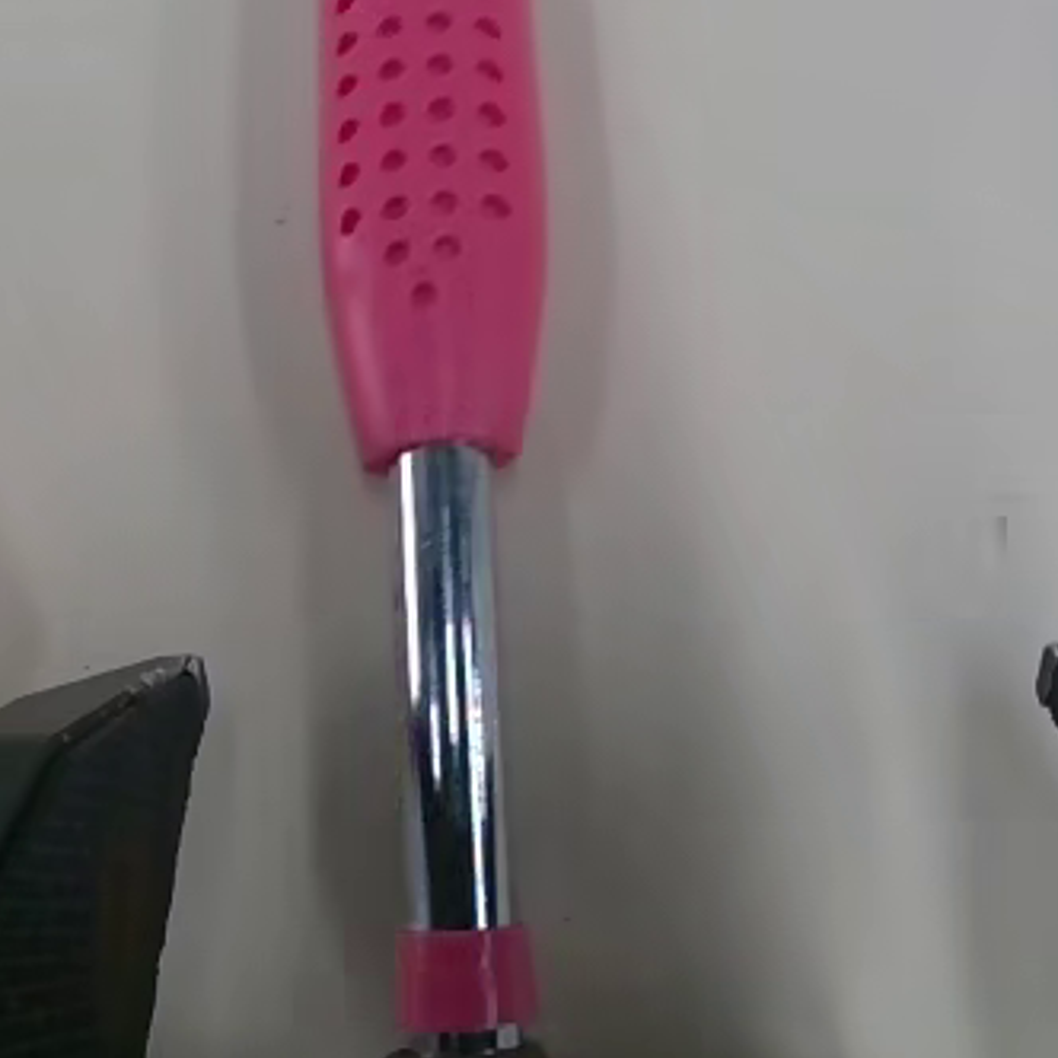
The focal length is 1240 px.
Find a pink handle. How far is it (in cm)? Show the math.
Position in the image: (428, 97)
Opposite edges: (323, 135), (540, 135)
Size in the image = 540 − 323 = 217 px
Real size ≈ 2.0 cm
Depth = focal length × real size ÷ size in the image = 1240 × 2.0 ÷ 217 = 11.4 cm
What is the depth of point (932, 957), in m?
0.111
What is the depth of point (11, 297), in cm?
12.6
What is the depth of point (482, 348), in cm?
10.7
